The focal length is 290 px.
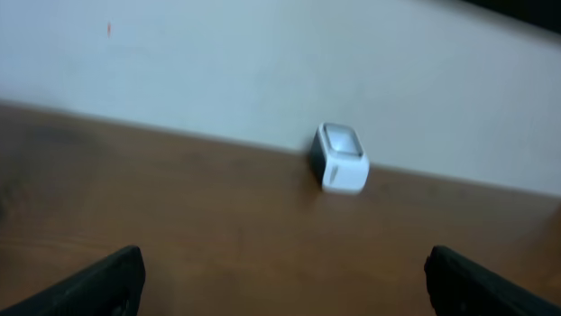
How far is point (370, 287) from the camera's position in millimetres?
356

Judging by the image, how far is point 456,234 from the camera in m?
0.522

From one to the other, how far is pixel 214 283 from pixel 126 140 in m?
0.335

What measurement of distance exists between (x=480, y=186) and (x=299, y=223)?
612mm

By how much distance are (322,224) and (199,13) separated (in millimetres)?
419

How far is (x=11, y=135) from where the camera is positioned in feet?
1.455

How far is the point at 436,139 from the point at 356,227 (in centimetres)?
39.2

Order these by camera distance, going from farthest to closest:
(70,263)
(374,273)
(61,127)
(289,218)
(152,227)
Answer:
(61,127)
(289,218)
(374,273)
(152,227)
(70,263)

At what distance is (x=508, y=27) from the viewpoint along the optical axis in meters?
0.610

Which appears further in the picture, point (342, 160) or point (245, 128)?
point (245, 128)

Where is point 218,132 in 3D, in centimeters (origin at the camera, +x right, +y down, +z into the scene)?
(-13.1, -5.4, 62.3)

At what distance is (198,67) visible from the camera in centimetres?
55.9

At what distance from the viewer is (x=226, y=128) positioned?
623 mm

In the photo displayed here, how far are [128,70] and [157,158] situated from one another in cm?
18.7

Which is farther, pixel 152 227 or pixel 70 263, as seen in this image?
pixel 152 227

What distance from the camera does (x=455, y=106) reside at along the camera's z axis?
2.217ft

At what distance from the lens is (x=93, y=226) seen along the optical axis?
332mm

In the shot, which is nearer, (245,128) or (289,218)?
(289,218)

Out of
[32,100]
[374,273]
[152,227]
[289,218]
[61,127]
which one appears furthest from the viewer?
[32,100]

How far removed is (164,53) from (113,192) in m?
0.281

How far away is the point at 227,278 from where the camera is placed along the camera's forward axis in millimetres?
317

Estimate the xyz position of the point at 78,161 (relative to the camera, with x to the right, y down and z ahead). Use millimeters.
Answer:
(-298, 5, 431)

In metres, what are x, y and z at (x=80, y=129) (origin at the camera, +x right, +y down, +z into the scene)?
(-0.349, -0.050, 0.510)
